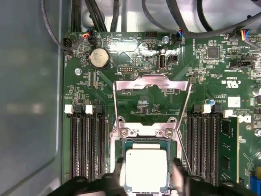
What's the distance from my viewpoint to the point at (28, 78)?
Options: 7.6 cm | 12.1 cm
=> 12.1 cm
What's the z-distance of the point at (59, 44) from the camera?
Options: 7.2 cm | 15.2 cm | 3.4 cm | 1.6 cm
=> 15.2 cm
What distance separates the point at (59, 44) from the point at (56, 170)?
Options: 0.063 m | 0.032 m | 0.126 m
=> 0.126 m
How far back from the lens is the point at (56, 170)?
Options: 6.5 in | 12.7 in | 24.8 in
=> 6.5 in
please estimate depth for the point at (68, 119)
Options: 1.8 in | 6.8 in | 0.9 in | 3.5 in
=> 6.8 in
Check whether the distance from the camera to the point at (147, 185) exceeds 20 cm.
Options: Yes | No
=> No
